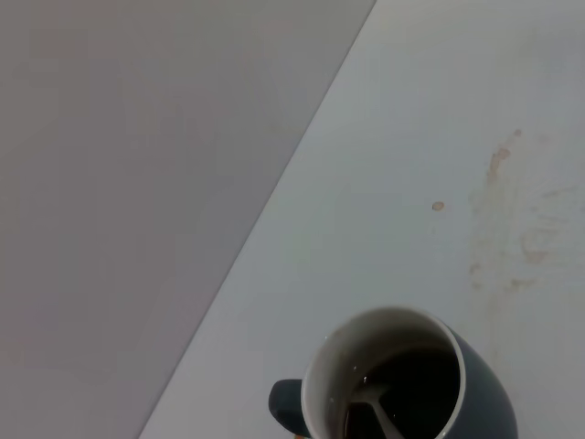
Estimate depth: the spot at pixel (389, 88). [centimetres]
Answer: 52.7
I'd like the distance from the camera to the spot at pixel (286, 81). [centimetres]
Answer: 52.3
quick q: the spoon located at (370, 402) farther from cam than the cup located at (484, 385)? (yes/no)
Answer: Yes
From this vantage point, how far off is the spot at pixel (547, 190) in centimetres?
Answer: 37.4
